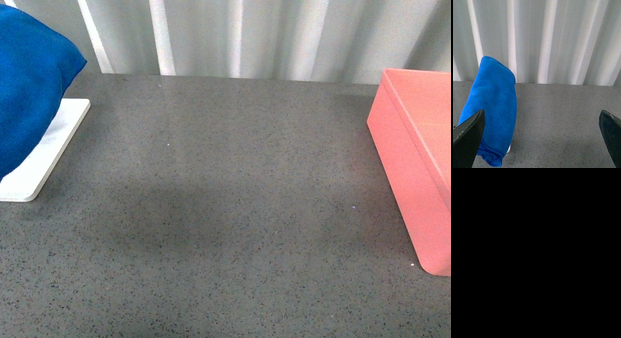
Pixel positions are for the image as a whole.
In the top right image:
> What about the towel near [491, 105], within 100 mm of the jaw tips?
nope
